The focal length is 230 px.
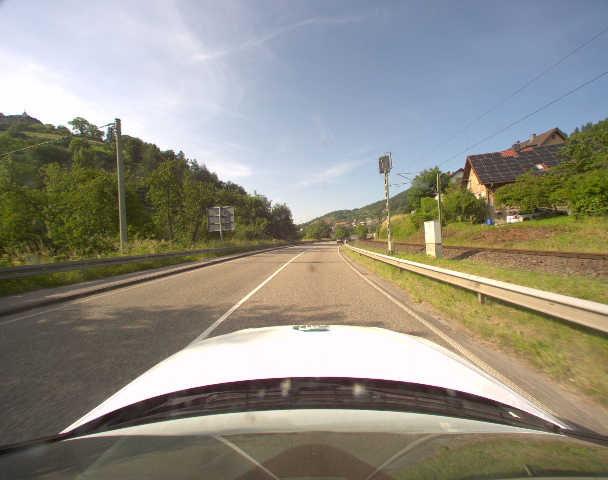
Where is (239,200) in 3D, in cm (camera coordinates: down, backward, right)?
(-550, -3290, -998)

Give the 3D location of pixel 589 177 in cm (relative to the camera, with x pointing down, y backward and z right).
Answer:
(-396, -1489, 1839)

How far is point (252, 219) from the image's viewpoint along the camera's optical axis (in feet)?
150

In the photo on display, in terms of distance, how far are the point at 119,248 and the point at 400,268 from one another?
1527cm

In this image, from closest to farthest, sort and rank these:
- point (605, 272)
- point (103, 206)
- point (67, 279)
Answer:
1. point (605, 272)
2. point (67, 279)
3. point (103, 206)

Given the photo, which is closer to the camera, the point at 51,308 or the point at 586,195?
the point at 51,308

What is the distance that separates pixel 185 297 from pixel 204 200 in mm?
24730

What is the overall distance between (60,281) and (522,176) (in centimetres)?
3477

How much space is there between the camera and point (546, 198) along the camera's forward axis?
2073cm

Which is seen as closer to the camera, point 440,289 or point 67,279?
point 440,289

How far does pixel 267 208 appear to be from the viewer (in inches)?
1784

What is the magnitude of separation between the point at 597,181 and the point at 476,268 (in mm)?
15877

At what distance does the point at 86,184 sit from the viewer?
666 inches

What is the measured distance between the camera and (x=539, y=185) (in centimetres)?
2195

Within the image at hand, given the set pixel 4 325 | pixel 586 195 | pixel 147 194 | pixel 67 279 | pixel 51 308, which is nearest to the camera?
pixel 4 325

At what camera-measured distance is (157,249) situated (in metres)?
14.2

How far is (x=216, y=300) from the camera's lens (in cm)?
565

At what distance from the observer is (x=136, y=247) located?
47.3 ft

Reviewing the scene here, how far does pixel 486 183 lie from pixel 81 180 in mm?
41065

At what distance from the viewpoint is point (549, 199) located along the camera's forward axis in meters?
20.8

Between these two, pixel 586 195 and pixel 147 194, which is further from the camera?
pixel 147 194

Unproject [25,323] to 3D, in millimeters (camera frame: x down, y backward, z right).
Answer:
(1547, -4202, -5215)

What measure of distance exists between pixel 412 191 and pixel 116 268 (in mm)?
51505
